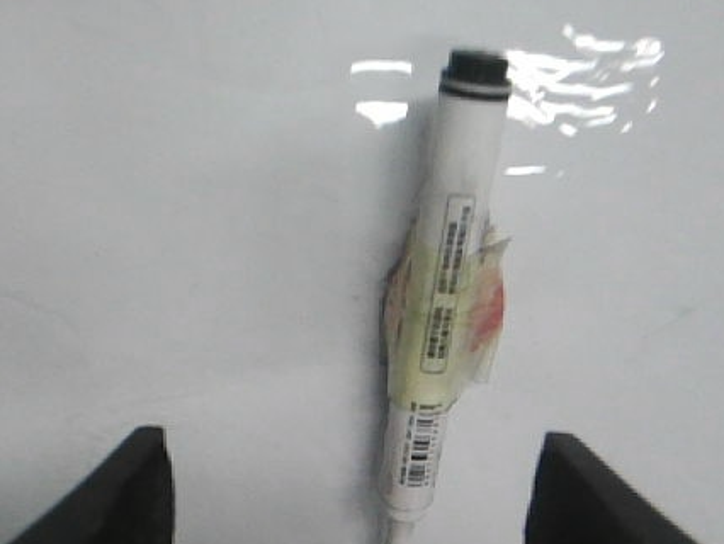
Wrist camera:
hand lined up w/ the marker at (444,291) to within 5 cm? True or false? true
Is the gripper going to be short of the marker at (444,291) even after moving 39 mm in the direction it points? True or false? true
